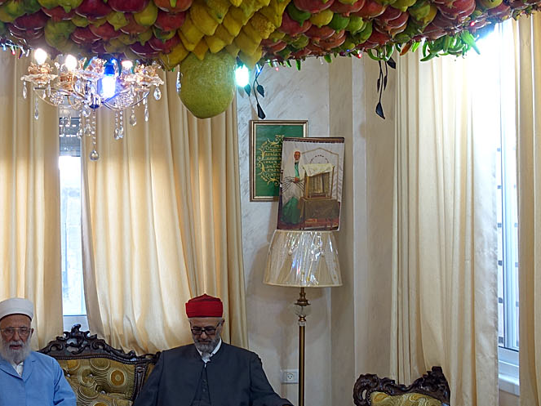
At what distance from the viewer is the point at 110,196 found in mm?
5464

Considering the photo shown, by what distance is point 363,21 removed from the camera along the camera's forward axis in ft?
6.38

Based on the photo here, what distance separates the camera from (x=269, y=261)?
5.40 m

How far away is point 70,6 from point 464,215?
3243mm

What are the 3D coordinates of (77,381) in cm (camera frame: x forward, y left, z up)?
(512, 111, -103)

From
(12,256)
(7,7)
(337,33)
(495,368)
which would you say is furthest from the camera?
(12,256)

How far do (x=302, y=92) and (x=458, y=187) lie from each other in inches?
61.9

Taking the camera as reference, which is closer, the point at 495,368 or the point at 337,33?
the point at 337,33

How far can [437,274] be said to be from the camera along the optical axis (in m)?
4.71

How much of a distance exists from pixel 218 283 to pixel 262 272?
13.7 inches

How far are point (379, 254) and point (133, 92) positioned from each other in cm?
175

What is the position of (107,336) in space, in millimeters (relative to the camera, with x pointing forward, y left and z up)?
(5443, 1002, -815)

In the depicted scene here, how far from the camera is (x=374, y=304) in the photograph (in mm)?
5412

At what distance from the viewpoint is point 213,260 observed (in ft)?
18.3

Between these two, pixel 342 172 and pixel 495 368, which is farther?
pixel 342 172

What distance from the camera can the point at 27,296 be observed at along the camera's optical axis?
525cm

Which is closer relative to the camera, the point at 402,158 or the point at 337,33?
the point at 337,33

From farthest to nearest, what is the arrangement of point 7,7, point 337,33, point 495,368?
1. point 495,368
2. point 337,33
3. point 7,7

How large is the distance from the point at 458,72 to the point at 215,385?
2.14 m

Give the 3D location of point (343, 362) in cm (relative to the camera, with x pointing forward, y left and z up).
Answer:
(565, -42, -96)

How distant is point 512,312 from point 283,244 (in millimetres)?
1320

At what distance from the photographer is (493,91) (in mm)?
4534

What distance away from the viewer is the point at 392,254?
511 cm
